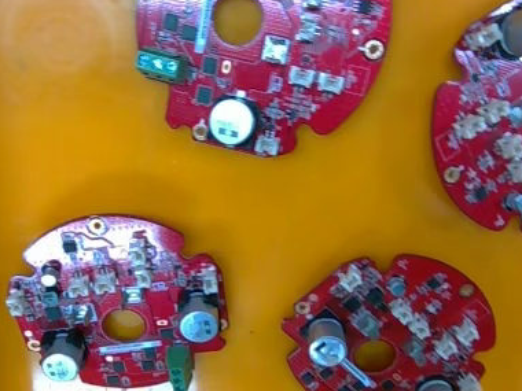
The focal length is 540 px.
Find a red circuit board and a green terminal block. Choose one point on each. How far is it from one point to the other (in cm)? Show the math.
Red circuit board: pixel (493, 96), depth ≈ 20.2 cm
Green terminal block: pixel (150, 63), depth ≈ 18.9 cm
Difference across the image ≈ 12.8 cm
Depth difference = 20.2 − 18.9 = 1.3 cm
Total distance = √(difference across the image² + depth difference²) = √(12.8² + 1.3²) = 12.9 cm
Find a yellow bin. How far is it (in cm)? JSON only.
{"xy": [25, 87], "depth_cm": 20.8}
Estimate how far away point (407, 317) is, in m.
0.228
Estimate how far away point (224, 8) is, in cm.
19.5
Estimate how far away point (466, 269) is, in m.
0.239
